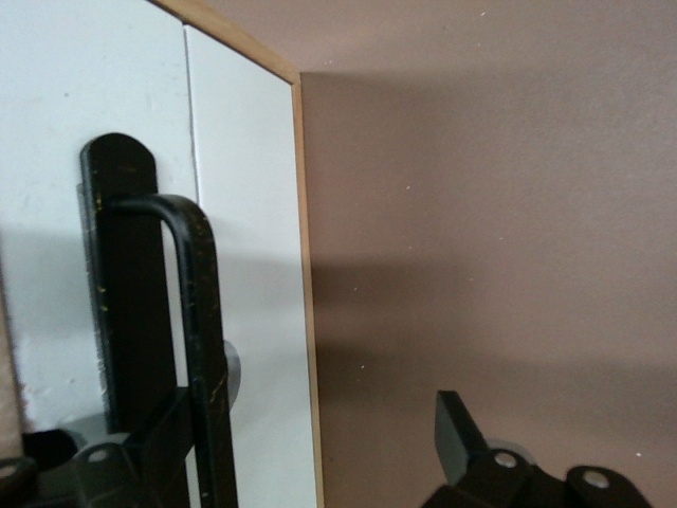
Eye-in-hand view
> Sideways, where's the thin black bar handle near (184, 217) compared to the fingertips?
Left by 3.9 centimeters
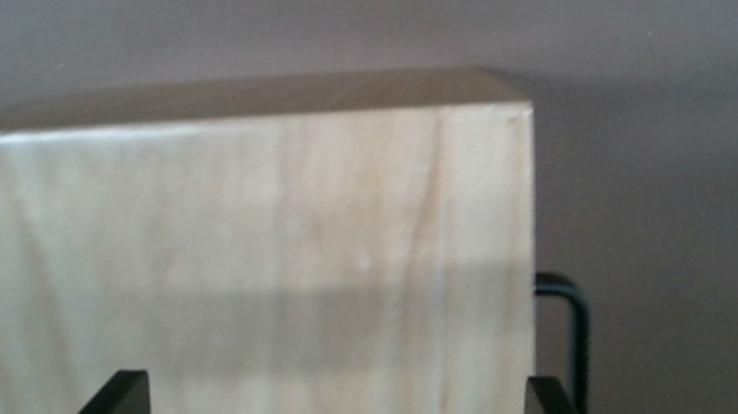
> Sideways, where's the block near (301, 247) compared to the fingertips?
Left by 1.8 centimeters
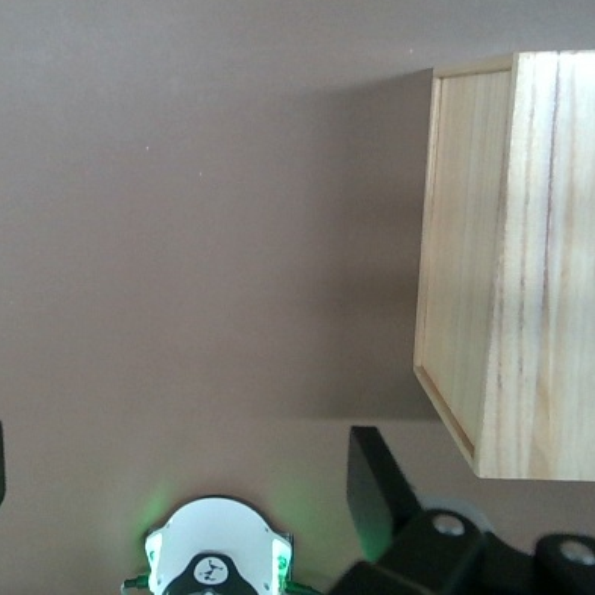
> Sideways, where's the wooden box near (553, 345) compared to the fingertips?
Right by 27.7 centimeters
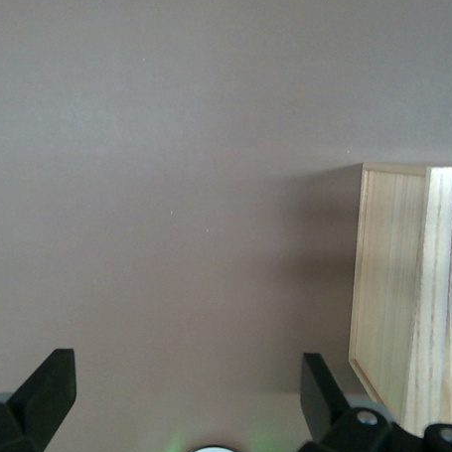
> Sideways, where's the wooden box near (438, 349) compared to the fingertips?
Right by 27.3 centimeters
